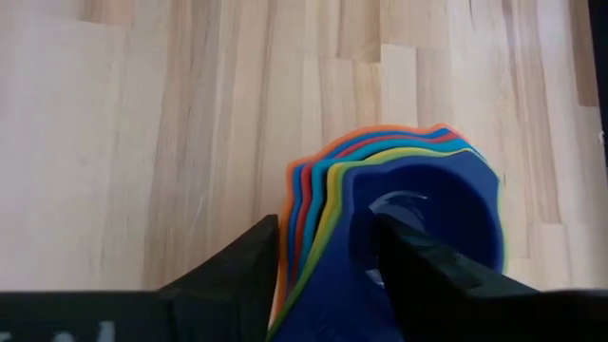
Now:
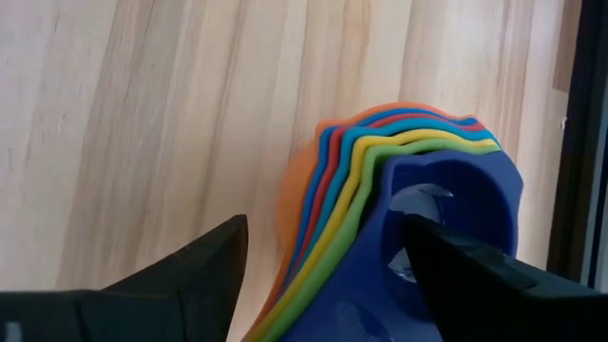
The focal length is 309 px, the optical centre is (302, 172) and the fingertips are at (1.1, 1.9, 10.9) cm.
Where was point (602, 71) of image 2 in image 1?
out of view
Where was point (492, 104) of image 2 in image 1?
[516, 131]
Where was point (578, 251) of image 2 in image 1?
out of view
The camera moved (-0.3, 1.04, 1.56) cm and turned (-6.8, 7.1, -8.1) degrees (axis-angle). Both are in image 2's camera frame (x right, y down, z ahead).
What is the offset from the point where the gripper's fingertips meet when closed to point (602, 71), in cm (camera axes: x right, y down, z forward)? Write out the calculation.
In image 1: out of view, so can't triangulate
Estimated depth ≈ 19.8 cm
Right of the camera ≈ 19.5 cm
Down from the camera ≈ -6.6 cm
Offset = (right, down, depth) − fingertips = (19.5, -6.6, 19.8) − (1.1, 1.9, 10.9) = (18.4, -8.5, 8.9) cm
Would the fingertips close on that exact spot? no
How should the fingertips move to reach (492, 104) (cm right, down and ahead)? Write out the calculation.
In image 1: (516, 131)
Lens distortion: small
With the camera's turn undone = (516, 131) rotated by (6.8, -7.1, 8.1) degrees = (472, 124)
Disparity in x = 472 − 492 = -20 px
Pixels from centre = 472 − 302 = 170 px
Depth = (focal length × move right − pixels from centre × move ahead) ÷ disparity = (309 × (-0.3) − 170 × 1.56) ÷ (-20) = (-92.7 − 265.2) ÷ (-20) = -357.9 ÷ (-20) = 17.9 cm
Right of the camera ≈ 11.2 cm
Down from the camera ≈ -4.0 cm
Offset = (right, down, depth) − fingertips = (11.2, -4.0, 17.9) − (1.1, 1.9, 10.9) = (10.1, -5.9, 7.0) cm
Would the fingertips close on that exact spot? no
